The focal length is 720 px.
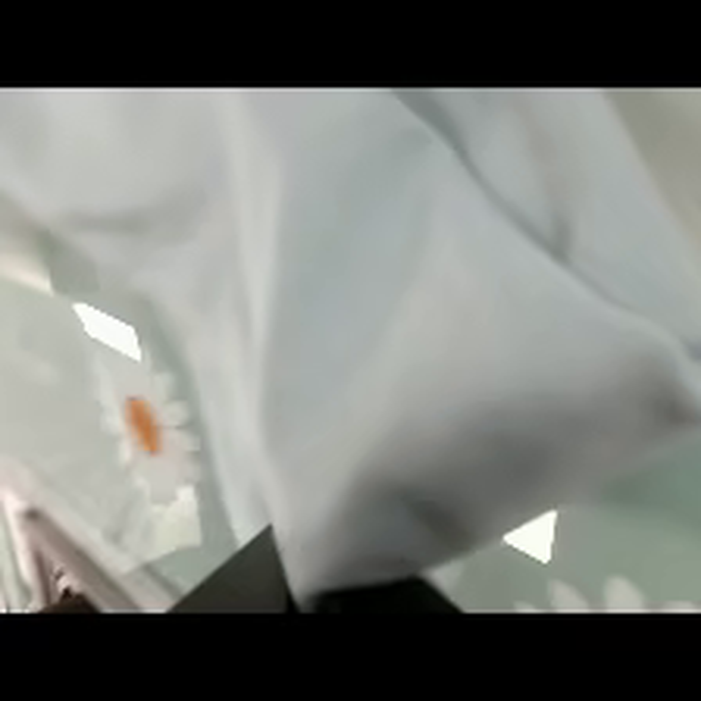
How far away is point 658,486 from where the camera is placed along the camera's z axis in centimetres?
19.8

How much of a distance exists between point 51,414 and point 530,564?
0.465 metres

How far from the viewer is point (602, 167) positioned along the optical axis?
187 millimetres

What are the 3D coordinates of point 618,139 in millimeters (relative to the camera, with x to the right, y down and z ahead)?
(79, -63, 180)

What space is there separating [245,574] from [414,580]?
0.113ft

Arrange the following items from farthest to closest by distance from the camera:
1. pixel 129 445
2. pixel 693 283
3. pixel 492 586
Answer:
pixel 129 445
pixel 492 586
pixel 693 283

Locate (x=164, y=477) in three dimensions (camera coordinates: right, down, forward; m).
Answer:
(-0.090, 0.057, 0.463)

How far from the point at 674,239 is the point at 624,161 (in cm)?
2.3

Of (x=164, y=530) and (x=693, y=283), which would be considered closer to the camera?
(x=693, y=283)

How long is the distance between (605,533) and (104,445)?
1.298 ft

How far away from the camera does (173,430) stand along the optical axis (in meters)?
0.426

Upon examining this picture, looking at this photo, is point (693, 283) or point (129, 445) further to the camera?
point (129, 445)

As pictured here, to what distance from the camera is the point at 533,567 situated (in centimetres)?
24.1

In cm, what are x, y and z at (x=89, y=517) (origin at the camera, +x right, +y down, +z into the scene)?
(-18.6, 11.1, 62.0)

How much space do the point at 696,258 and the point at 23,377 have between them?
571 millimetres

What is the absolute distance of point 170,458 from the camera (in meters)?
0.445

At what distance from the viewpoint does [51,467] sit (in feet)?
2.153

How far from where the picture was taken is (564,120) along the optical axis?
7.48 inches

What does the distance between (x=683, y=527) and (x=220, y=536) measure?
0.923 feet

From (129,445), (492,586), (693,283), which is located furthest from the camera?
(129,445)

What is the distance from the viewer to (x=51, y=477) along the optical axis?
666 millimetres

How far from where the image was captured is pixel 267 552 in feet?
0.526

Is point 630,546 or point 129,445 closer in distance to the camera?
point 630,546
